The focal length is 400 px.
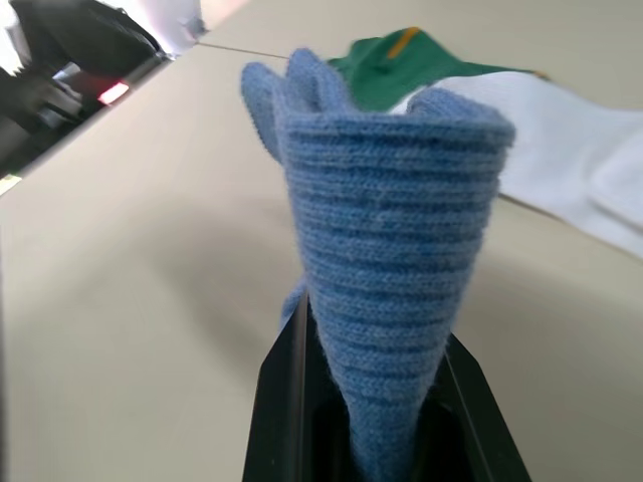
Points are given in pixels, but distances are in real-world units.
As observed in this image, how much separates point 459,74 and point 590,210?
144 mm

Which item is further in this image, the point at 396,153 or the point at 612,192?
the point at 612,192

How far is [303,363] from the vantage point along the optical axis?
0.064 meters

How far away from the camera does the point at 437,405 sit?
0.059 metres

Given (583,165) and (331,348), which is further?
(583,165)

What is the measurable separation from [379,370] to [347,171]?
0.028 metres

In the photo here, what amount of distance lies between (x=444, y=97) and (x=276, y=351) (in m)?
0.052

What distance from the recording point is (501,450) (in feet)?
0.180

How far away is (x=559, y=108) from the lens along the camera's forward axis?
21.4 centimetres

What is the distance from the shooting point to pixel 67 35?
0.918 metres

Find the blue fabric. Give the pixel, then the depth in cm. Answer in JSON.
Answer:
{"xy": [391, 261], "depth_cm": 5.3}

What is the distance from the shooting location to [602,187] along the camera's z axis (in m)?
0.179

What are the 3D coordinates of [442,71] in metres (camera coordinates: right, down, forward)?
(0.089, -0.123, 0.283)

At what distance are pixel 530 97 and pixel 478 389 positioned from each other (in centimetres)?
21.4

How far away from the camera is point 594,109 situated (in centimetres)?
21.0

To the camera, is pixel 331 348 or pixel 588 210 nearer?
pixel 331 348

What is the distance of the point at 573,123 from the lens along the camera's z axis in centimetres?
20.8

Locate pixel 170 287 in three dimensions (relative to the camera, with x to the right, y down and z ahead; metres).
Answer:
(-0.102, 0.033, 0.266)
